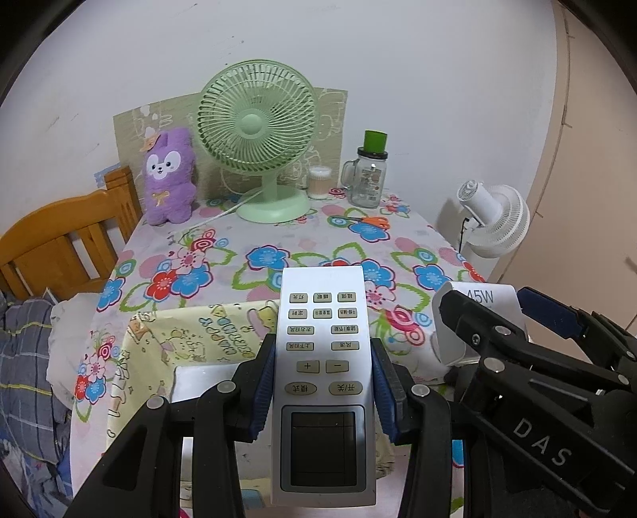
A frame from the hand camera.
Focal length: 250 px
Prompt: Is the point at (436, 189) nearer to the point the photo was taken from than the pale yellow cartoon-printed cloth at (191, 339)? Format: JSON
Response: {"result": false}

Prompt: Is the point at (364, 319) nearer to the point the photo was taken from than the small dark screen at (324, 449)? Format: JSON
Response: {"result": false}

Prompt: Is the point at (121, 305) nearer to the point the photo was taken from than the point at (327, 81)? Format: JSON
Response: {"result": true}

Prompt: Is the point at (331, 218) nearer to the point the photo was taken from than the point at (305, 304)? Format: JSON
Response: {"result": false}

